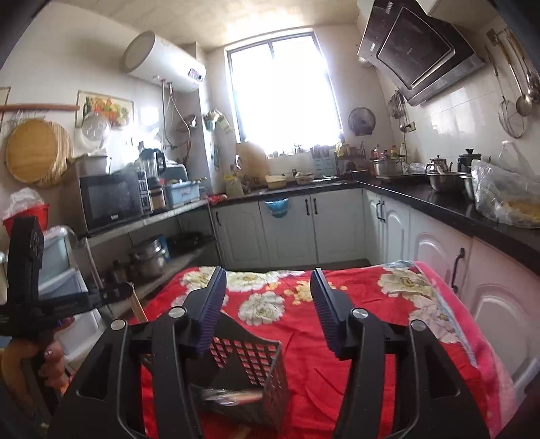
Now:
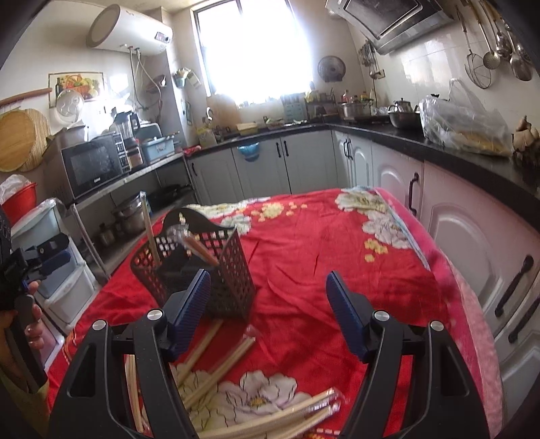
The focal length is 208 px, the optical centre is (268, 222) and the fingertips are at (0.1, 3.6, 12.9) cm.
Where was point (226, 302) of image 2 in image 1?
[255, 410]
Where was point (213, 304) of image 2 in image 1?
[238, 410]
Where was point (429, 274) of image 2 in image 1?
[476, 372]
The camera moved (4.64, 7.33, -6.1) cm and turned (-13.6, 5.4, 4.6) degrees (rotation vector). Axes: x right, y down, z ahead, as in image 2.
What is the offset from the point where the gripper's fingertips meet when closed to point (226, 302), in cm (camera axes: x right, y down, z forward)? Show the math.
Same point in image 1: (255, 410)
Lens distortion: too large to triangulate
Depth by eye ≈ 26.9 cm
Right of the camera ≈ -5.8 cm
Down from the camera ≈ 11.1 cm
From the fingertips = (right, down, depth) - fingertips = (-5.8, 11.1, 26.9) - (0.1, 3.6, 12.9) = (-5.9, 7.5, 14.0) cm
Between the fingers? no
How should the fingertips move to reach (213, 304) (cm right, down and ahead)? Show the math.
Same point in image 1: (238, 410)
Lens distortion: too large to triangulate
Depth by eye ≈ 27.7 cm
Right of the camera ≈ -8.0 cm
Down from the camera ≈ 11.9 cm
From the fingertips = (right, down, depth) - fingertips = (-8.0, 11.9, 27.7) - (0.1, 3.6, 12.9) = (-8.1, 8.3, 14.8) cm
Between the fingers? no
